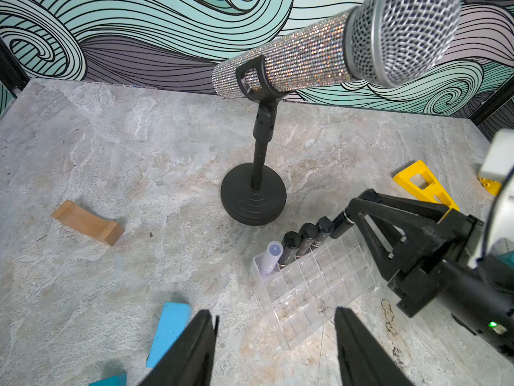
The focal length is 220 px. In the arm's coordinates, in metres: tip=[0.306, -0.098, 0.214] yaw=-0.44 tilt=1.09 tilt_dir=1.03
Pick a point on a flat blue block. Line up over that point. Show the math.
Flat blue block: pixel (168, 330)
Spot straight below the gripper: (243, 344)
Gap right in the picture ≈ -0.083 m
Gap up in the picture ≈ 0.010 m
Picture right, in the arm's axes = (cos(yaw), sin(yaw)) = (cos(-0.44), sin(-0.44)) = (0.905, -0.426)
Picture up, in the arm's axes = (-sin(yaw), cos(yaw)) = (0.426, 0.905)
Move = gap right * picture right + gap up * picture up = -0.083 * (0.905, -0.426) + 0.010 * (0.426, 0.905) = (-0.071, 0.044) m
Goal = tip + move = (0.306, -0.098) + (-0.071, 0.044) = (0.235, -0.054) m
Distance to move = sqrt((-0.071)^2 + 0.044^2) = 0.084 m
Lined up to begin with (within 0.02 m)? 0.084 >= 0.02, so no
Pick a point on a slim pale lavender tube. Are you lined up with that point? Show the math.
Slim pale lavender tube: pixel (270, 259)
Spot straight below the gripper: (243, 344)
Gap right in the picture ≈ 0.021 m
Gap up in the picture ≈ 0.077 m
Picture right, in the arm's axes = (cos(yaw), sin(yaw)) = (cos(-0.44), sin(-0.44)) = (0.905, -0.426)
Picture up, in the arm's axes = (-sin(yaw), cos(yaw)) = (0.426, 0.905)
Move = gap right * picture right + gap up * picture up = 0.021 * (0.905, -0.426) + 0.077 * (0.426, 0.905) = (0.052, 0.061) m
Goal = tip + move = (0.306, -0.098) + (0.052, 0.061) = (0.358, -0.037) m
Distance to move = sqrt(0.052^2 + 0.061^2) = 0.080 m
Lined up (within 0.02 m)? 0.080 >= 0.02, so no
